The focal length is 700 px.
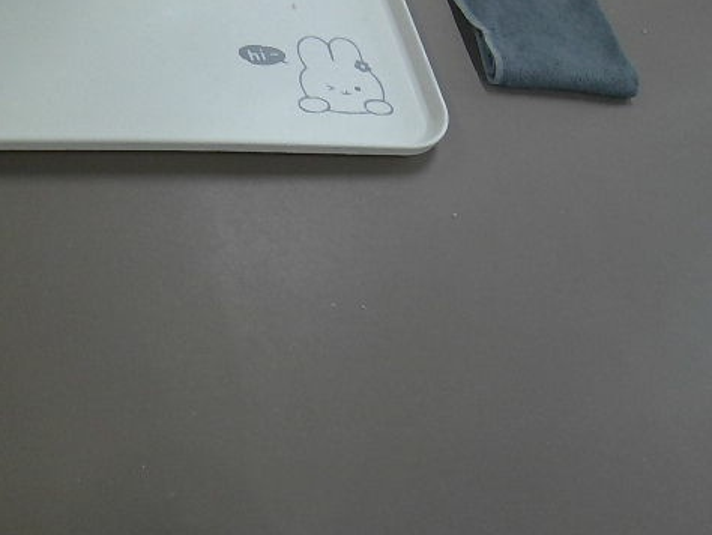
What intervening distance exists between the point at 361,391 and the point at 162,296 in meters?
0.10

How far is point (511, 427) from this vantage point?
0.34m

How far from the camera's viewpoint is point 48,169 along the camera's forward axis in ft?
1.09

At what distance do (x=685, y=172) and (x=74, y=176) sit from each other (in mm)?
392

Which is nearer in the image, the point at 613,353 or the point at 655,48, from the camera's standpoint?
the point at 613,353

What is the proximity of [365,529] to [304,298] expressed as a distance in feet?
0.37

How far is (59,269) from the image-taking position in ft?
1.01

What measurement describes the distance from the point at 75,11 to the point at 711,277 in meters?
0.41

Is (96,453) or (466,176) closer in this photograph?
(96,453)

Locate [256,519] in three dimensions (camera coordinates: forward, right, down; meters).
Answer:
(0.276, -0.040, 0.102)

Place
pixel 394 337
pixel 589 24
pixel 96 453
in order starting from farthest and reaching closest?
pixel 589 24, pixel 394 337, pixel 96 453

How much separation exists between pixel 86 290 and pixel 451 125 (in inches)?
9.58

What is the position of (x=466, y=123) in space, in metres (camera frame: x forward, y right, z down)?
(0.445, 0.069, -0.089)

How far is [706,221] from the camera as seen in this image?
1.533 feet

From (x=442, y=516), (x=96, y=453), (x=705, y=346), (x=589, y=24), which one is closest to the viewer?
(x=96, y=453)

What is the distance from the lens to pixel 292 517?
28.1cm

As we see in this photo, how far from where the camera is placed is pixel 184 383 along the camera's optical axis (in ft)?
0.97

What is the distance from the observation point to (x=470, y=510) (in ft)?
1.01

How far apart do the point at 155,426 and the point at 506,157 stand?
270 mm

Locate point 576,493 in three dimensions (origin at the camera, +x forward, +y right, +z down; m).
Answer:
(0.329, 0.104, 0.107)

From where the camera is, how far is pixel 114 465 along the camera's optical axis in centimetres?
27.0

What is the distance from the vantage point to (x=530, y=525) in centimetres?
31.3
